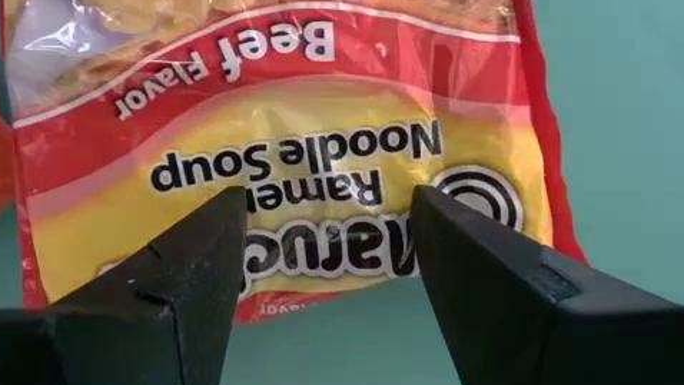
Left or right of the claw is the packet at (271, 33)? The side of the gripper that the packet at (271, 33) is on is the left.
